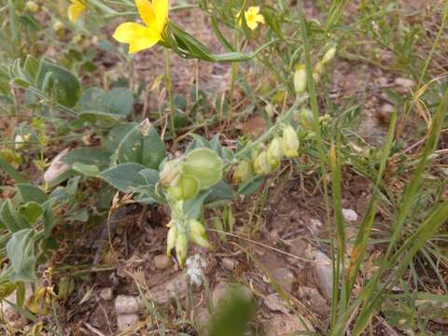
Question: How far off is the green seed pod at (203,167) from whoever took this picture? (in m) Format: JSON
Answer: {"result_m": 0.361}

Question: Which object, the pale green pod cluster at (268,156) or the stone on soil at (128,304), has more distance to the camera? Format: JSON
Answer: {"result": "stone on soil"}

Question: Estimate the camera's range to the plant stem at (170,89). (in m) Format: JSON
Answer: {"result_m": 0.499}

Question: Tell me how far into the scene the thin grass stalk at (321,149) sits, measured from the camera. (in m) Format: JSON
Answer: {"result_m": 0.367}

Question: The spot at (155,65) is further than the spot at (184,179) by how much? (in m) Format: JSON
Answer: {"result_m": 0.270}

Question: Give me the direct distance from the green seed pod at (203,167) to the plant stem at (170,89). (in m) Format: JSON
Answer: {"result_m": 0.152}

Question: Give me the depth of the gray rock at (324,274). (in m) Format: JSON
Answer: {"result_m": 0.437}

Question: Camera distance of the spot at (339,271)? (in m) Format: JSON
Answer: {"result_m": 0.370}

